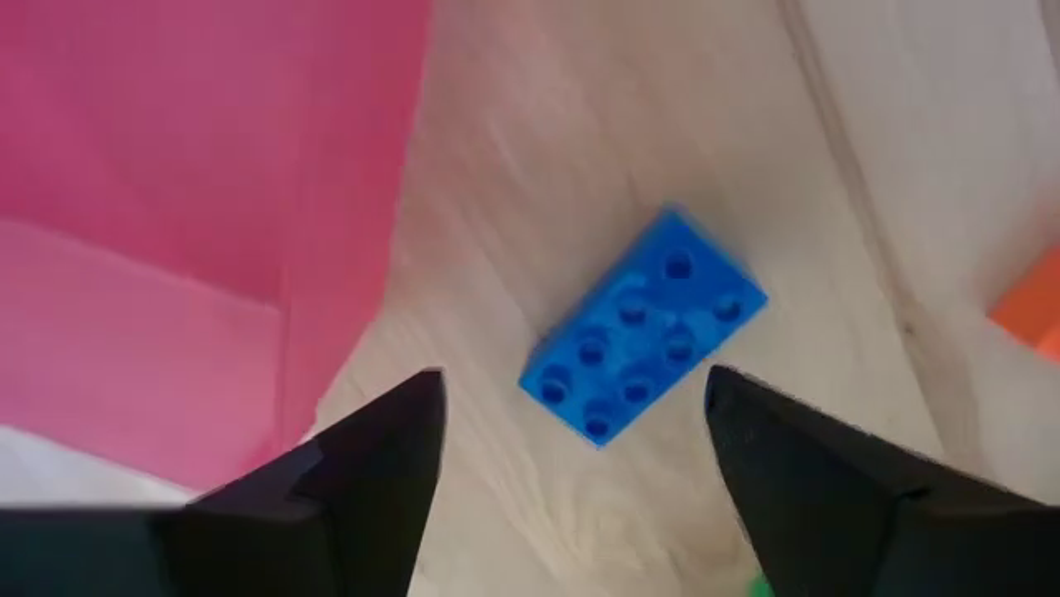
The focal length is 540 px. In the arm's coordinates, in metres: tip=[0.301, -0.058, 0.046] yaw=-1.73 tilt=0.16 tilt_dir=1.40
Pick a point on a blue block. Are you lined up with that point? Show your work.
Blue block: pixel (643, 324)
Going straight down, the gripper lands at: (594, 327)
Offset right in the image: about 0.013 m
Offset up in the image: about 0.002 m
Image right, in the arm's axes = (cos(yaw), sin(yaw)) = (cos(-1.73), sin(-1.73)) = (-0.159, -0.987)
Image up, in the arm's axes = (-sin(yaw), cos(yaw)) = (0.987, -0.159)
Move = offset right * image right + offset up * image up = 0.013 * (-0.159, -0.987) + 0.002 * (0.987, -0.159) = (0.000, -0.013) m
Target = tip + move = (0.301, -0.058) + (0.000, -0.013) = (0.301, -0.071) m
Length of the move = sqrt(0.000^2 + (-0.013)^2) = 0.013 m
Lined up (within 0.02 m)? 0.013 < 0.02, so yes
